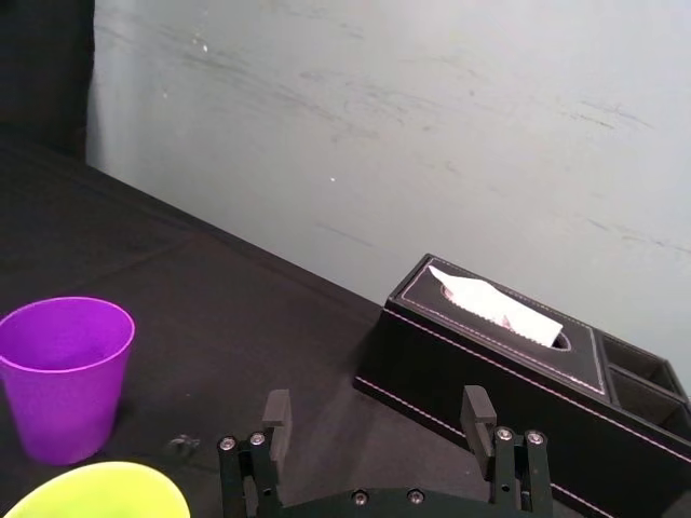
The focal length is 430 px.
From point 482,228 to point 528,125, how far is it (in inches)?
6.57

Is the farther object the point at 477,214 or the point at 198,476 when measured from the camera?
the point at 477,214

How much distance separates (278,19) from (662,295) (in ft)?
2.457

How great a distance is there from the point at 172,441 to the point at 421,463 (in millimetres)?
180

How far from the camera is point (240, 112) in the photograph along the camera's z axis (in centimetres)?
80.1

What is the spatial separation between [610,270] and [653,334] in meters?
0.120

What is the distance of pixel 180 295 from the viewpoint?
416 millimetres

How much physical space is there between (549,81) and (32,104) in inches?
34.30

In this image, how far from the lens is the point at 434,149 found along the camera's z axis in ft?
2.230

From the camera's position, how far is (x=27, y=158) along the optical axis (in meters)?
0.578

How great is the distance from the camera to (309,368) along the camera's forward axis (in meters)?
0.378

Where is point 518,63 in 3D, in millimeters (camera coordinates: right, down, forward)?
(239, -288, 597)

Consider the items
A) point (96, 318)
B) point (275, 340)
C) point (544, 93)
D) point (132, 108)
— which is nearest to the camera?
point (96, 318)

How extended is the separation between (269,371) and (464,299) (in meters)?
0.178

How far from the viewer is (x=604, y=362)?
339mm

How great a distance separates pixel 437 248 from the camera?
729mm

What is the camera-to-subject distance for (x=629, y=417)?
282 millimetres

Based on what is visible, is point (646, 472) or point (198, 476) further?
point (646, 472)

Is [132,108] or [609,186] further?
[132,108]

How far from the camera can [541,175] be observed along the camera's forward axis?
63.0 centimetres

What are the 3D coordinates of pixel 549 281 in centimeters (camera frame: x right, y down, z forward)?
(31.7, 2.4, 67.4)

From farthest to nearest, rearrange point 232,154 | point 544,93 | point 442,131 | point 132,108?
point 132,108
point 232,154
point 442,131
point 544,93

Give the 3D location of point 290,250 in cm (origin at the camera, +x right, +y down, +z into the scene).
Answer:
(-11.7, -3.0, 85.1)
